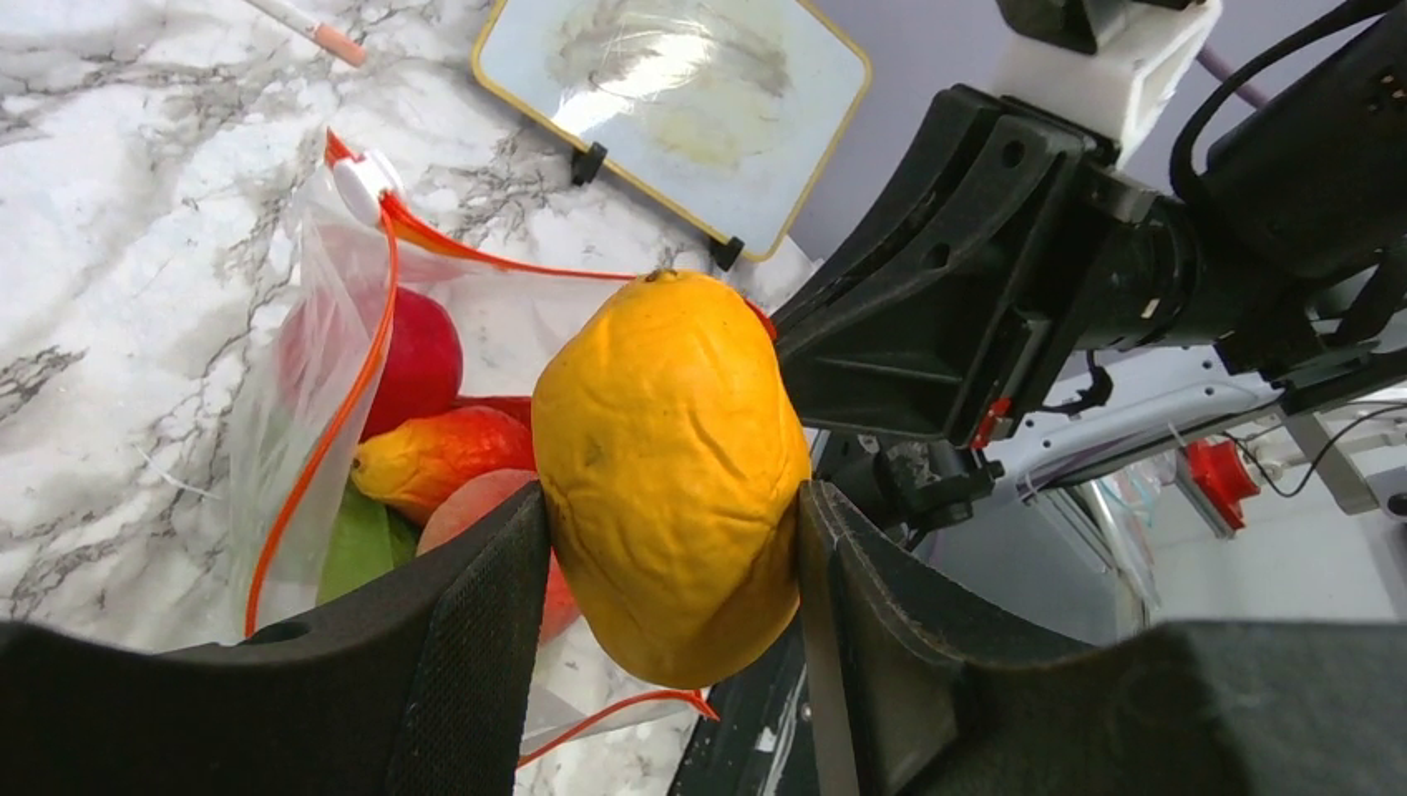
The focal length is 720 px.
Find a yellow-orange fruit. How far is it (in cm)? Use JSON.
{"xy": [672, 473], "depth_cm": 12.7}
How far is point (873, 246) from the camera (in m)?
0.221
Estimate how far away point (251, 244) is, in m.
0.395
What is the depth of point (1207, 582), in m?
1.267
